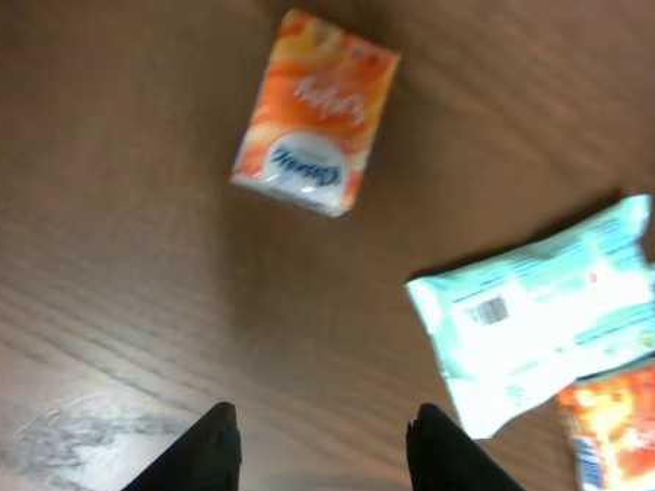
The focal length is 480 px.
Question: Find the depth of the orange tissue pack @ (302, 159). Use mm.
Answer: around 198 mm

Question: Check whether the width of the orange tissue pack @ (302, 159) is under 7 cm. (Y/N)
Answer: Y

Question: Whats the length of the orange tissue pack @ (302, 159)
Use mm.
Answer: around 76 mm

